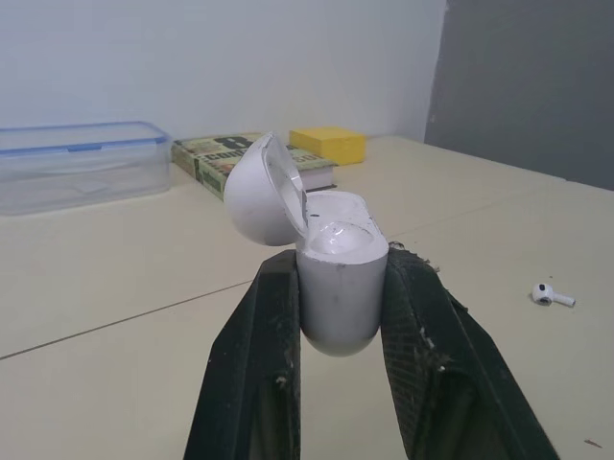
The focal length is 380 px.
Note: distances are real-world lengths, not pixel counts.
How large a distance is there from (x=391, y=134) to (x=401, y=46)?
0.624ft

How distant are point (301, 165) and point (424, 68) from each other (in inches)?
21.05

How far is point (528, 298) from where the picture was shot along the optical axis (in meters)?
0.298

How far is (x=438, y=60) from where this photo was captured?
2.881ft

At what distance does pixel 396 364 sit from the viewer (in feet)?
0.241

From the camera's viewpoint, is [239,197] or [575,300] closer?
[239,197]

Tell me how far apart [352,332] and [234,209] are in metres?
0.037

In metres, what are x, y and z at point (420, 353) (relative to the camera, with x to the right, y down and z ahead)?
(0.019, 0.020, 0.062)

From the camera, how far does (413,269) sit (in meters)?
0.078

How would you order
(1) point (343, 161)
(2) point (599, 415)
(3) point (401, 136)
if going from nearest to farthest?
(2) point (599, 415) < (1) point (343, 161) < (3) point (401, 136)

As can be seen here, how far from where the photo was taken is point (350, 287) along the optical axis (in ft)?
0.253

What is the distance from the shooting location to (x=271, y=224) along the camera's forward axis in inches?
3.14

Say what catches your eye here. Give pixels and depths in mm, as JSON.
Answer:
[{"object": "white earbud case", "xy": [340, 277], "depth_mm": 76}]

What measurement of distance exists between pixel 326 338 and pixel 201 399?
0.032m

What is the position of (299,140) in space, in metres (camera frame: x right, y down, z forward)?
(-0.013, -0.155, 0.653)

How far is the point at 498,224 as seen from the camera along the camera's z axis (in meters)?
0.434

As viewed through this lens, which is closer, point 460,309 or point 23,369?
point 460,309

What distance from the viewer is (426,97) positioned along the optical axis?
2.981 feet
